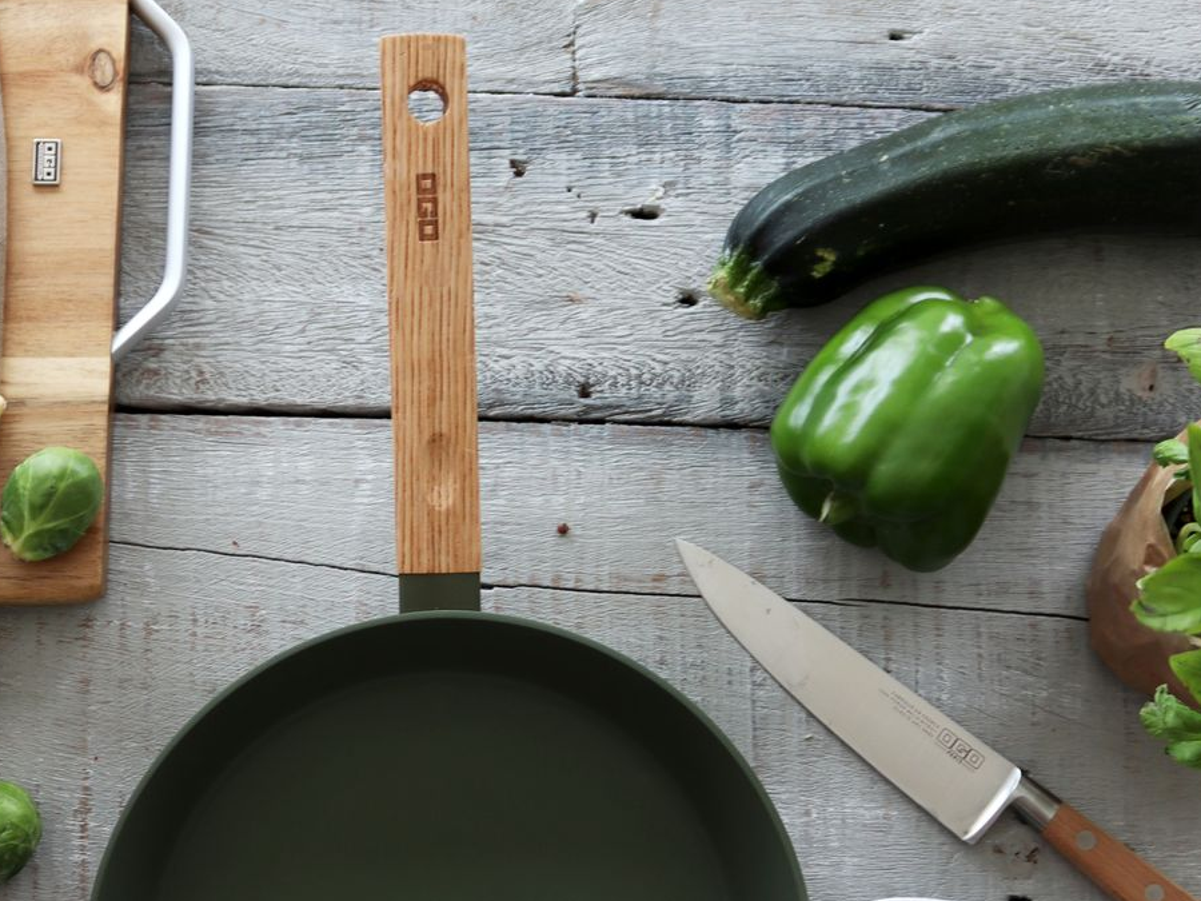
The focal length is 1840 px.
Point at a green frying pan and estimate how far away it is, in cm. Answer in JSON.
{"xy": [401, 853], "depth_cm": 65.9}
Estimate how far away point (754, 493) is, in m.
0.683
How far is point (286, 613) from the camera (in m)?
0.673
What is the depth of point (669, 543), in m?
0.679
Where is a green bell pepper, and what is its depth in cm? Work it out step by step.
Position in the image: (910, 423)
Edge pixels: (833, 530), (997, 302)
Size in pixels = √((997 − 833)² + (530 − 302)²) = 281 px
Actual size ≈ 9.7 cm
Distance from the camera = focal length × actual size / size in pixels = 1840 × 9.7 / 281 = 63.5 cm
